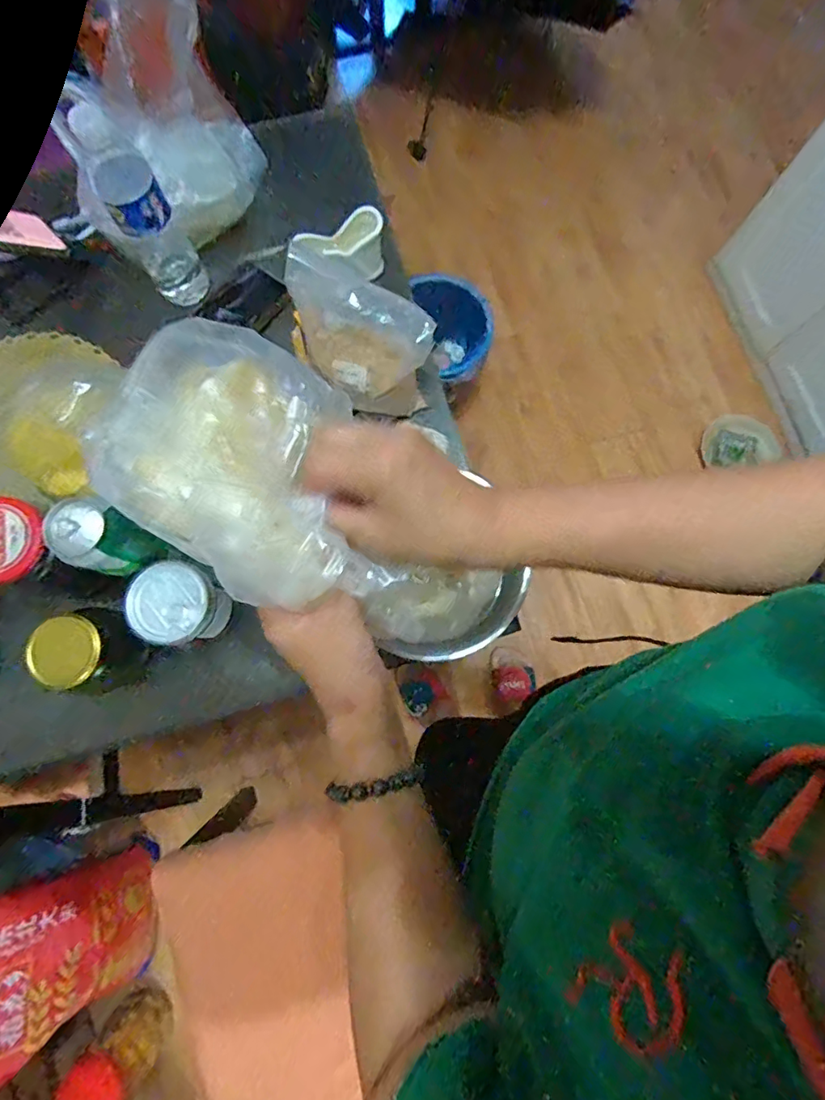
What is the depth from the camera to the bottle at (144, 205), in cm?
59.8
